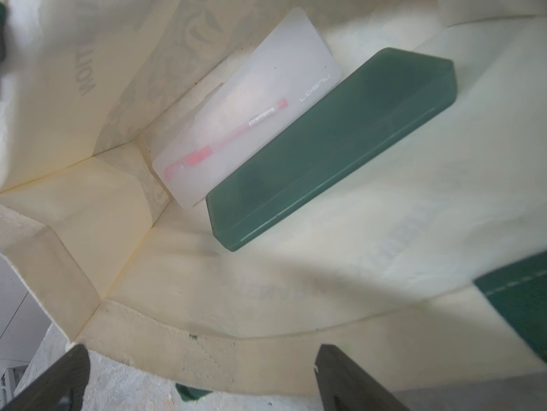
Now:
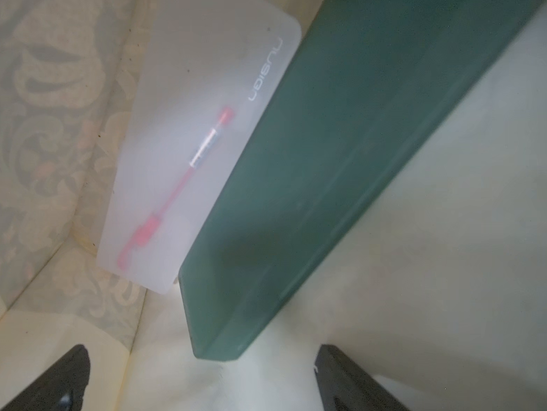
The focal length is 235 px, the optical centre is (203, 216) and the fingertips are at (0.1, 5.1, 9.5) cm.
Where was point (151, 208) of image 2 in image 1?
[210, 142]
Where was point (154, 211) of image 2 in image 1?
[210, 145]
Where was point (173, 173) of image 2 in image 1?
[235, 124]
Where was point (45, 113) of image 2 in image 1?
[186, 49]
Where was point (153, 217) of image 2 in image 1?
[207, 149]
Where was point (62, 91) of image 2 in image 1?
[202, 43]
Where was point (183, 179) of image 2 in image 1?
[240, 131]
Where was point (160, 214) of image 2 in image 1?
[213, 149]
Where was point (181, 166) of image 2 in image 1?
[243, 122]
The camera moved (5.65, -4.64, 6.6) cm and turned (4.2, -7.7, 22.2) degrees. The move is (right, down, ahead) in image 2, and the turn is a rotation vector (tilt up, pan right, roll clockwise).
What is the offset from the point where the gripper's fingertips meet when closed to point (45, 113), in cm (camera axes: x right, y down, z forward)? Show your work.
In image 1: (186, 49)
Lens distortion: small
Corrected for the turn = (186, 49) rotated by (-4.2, 7.7, -22.2) degrees = (162, 87)
Parallax in x = 162 - 45 = 117 px
Pixels from centre = 162 - 203 = -41 px
Depth = (focal length * move right - pixels from centre * move ahead) / parallax = (235 * 5.65 - (-41) * 6.6) / 117 = (1327.75 - (-270.6)) / 117 = 1598.35 / 117 = 13.7 cm
Right of the camera ≈ -9.2 cm
Down from the camera ≈ -5.6 cm
From the fingertips = (right, down, depth) - fingertips = (-9.2, -5.6, 13.7) - (0.1, 5.1, 9.5) = (-9.3, -10.7, 4.2) cm
Between the fingers? no
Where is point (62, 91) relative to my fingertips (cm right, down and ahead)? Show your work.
In image 1: (202, 43)
Lens distortion: small
Corrected for the turn = (202, 43) rotated by (-4.2, 7.7, -22.2) degrees = (174, 76)
Parallax in x = 174 - 62 = 112 px
Pixels from centre = 174 - 203 = -29 px
Depth = (focal length * move right - pixels from centre * move ahead) / parallax = (235 * 5.65 - (-29) * 6.6) / 112 = (1327.75 - (-191.4)) / 112 = 1519.15 / 112 = 13.6 cm
Right of the camera ≈ -8.2 cm
Down from the camera ≈ -6.8 cm
From the fingertips = (right, down, depth) - fingertips = (-8.2, -6.8, 13.6) - (0.1, 5.1, 9.5) = (-8.3, -11.9, 4.1) cm
Between the fingers? no
